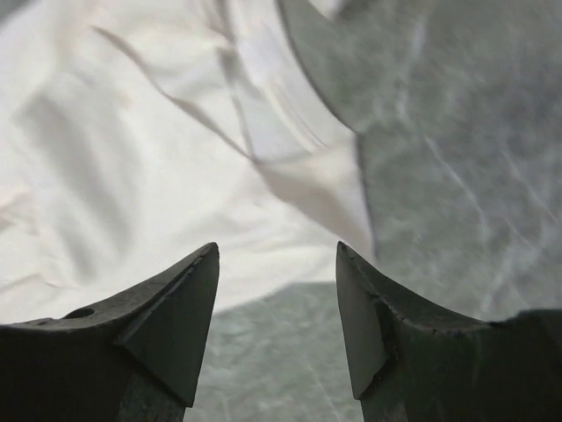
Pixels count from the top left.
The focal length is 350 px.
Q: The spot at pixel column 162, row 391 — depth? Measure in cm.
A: 8.5 centimeters
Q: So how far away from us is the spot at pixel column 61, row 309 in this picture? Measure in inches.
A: 11.7 inches
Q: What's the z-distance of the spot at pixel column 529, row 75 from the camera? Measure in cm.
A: 21.4 centimeters
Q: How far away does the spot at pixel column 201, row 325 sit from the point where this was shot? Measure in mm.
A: 121 millimeters
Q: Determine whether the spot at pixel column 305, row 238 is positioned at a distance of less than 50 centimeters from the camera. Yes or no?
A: yes
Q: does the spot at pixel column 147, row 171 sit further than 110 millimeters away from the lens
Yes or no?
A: yes
